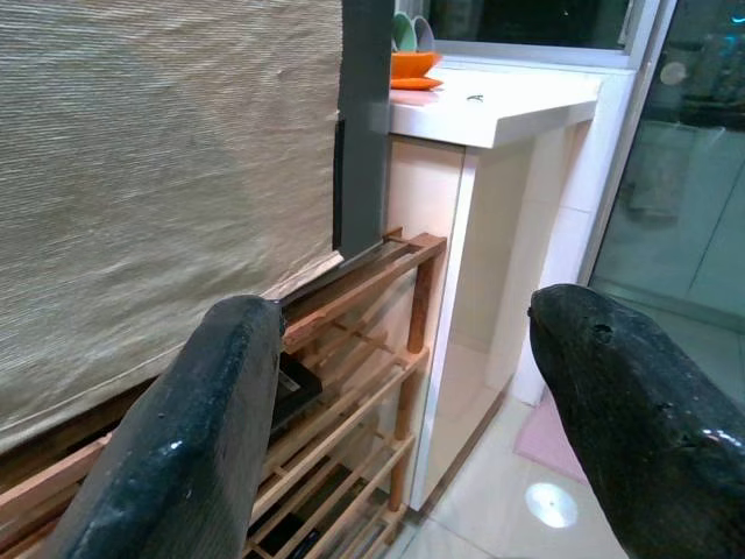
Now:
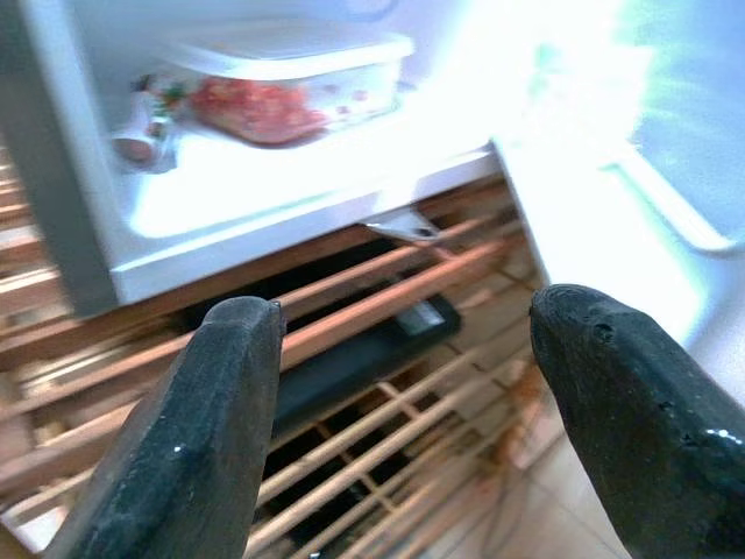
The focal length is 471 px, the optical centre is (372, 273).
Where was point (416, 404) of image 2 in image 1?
[282, 464]
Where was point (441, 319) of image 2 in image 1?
[299, 386]
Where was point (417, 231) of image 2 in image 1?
hidden
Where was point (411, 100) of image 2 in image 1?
hidden
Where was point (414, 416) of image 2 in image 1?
[284, 472]
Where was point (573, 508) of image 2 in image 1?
[468, 535]
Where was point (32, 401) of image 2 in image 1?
out of view
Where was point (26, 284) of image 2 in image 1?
out of view
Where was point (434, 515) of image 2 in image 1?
out of view
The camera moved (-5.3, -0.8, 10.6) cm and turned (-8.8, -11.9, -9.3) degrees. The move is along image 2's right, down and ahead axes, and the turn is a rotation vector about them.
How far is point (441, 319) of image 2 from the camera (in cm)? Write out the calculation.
Match in image 1: (299, 386)
Lens distortion: small
Corrected for the turn = (299, 386) rotated by (8.8, 11.9, 9.3) degrees = (387, 306)
Parallax in x = 387 - 441 = -54 px
Pixels from centre = 387 - 372 = 15 px
Depth = (focal length * move right - pixels from centre * move ahead) / parallax = (471 * (-5.3) - 15 * 10.6) / (-54) = (-2496.3 - 159) / (-54) = -2655.3 / (-54) = 49.2 cm
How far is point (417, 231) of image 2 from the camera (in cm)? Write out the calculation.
Match in image 1: hidden, so can't triangulate
Estimated depth ≈ 33.5 cm
